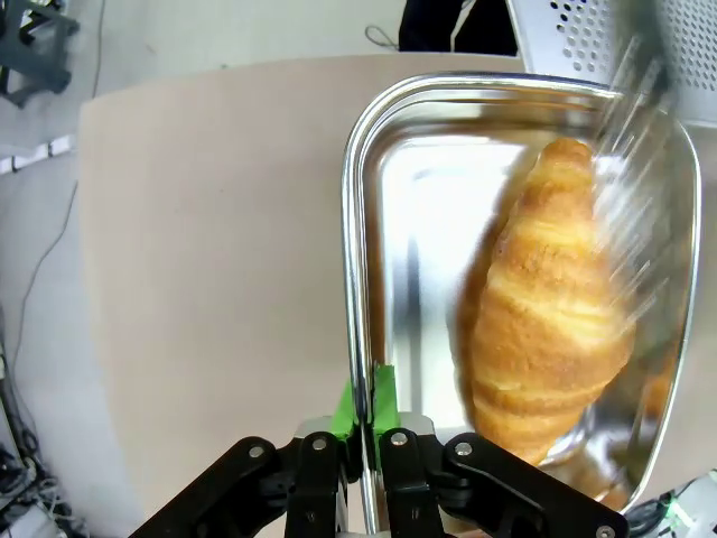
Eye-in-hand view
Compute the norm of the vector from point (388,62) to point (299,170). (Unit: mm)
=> 142mm
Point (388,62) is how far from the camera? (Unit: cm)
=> 37.0cm
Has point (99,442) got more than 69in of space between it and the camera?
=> no
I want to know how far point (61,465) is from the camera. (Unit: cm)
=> 121.3cm
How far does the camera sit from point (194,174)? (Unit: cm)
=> 37.8cm
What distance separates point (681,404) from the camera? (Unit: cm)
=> 42.2cm
